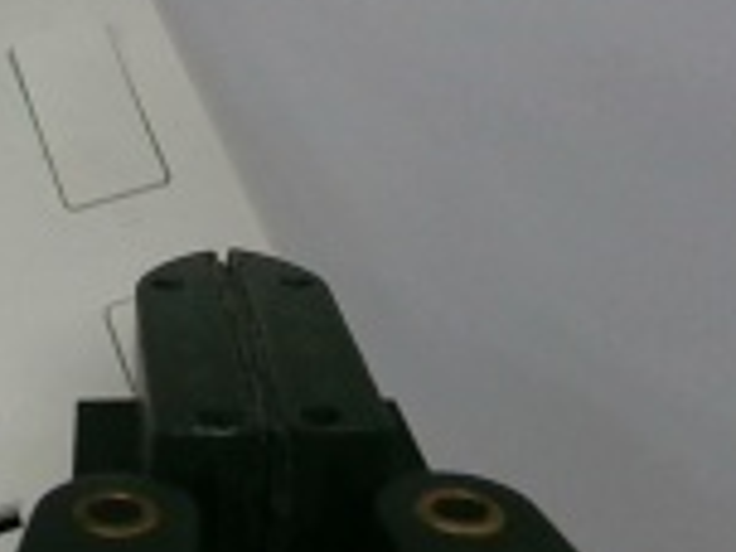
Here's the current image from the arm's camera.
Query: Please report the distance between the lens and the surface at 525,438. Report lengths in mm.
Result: 146 mm
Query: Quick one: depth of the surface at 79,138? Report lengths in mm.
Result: 131 mm
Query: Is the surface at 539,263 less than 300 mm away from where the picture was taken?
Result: yes
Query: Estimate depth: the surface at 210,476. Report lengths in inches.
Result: 3.0 in
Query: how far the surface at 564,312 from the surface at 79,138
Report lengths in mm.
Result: 72 mm
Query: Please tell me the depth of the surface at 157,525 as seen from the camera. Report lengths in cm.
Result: 6.9 cm
